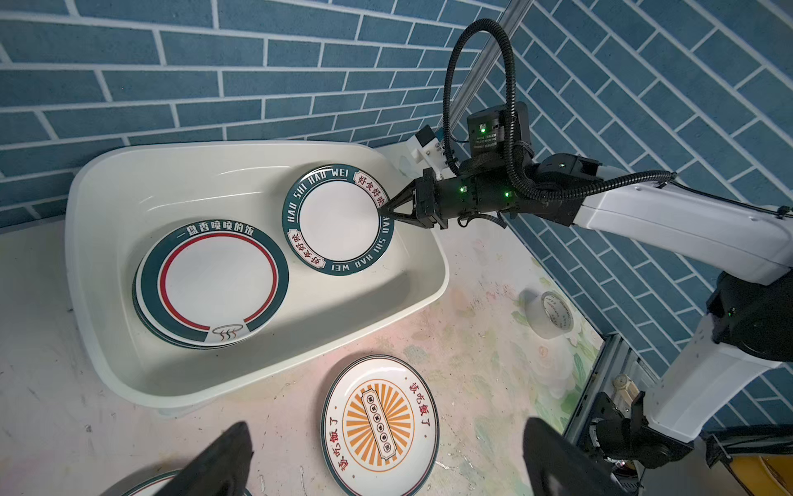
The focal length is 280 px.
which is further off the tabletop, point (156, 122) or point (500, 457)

Point (156, 122) is higher.

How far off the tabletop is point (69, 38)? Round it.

Its height is 20 cm.

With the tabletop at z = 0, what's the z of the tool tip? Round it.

The tips are 33 cm up.

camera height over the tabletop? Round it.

It's 43 cm up.

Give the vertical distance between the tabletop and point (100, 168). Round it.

It's 9 cm up.

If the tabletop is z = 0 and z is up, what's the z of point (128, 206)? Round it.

It's 4 cm up.

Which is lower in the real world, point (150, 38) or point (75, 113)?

Point (75, 113) is lower.

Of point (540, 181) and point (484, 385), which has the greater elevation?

Point (540, 181) is higher.

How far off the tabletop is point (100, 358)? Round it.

Its height is 9 cm.

